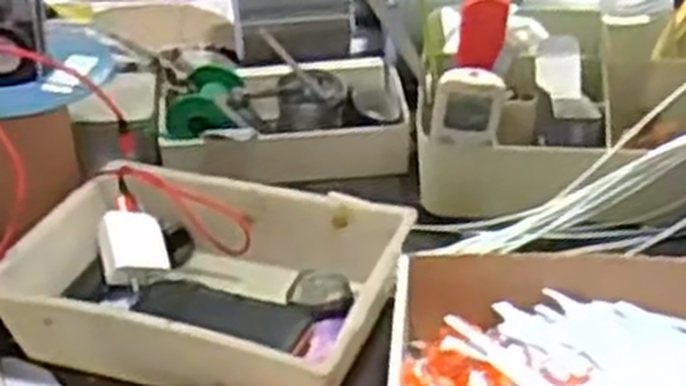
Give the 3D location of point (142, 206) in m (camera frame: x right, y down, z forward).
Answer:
(-0.151, 0.011, 0.796)

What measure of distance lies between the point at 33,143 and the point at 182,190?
119 mm

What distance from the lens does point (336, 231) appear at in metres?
0.747

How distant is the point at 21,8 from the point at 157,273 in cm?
20.4

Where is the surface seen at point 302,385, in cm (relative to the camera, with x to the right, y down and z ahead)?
(-2.5, 11.6, 62.5)

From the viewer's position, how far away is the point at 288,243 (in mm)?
765

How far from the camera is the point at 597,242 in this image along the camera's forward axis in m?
0.790

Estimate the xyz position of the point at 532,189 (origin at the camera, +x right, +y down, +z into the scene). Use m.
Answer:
(0.149, -0.003, 0.811)

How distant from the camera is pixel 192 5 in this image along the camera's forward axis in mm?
1147

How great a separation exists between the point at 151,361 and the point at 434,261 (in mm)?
190

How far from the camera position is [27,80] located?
0.755m

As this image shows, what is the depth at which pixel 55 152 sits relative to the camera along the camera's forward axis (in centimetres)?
80.9

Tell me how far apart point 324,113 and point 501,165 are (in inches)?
6.94

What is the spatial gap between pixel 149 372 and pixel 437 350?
0.608 ft

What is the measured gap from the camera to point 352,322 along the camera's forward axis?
0.636 meters

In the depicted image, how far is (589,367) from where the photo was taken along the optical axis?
1.961 ft

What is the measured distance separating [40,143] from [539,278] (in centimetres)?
38.4

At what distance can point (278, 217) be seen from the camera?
2.490ft
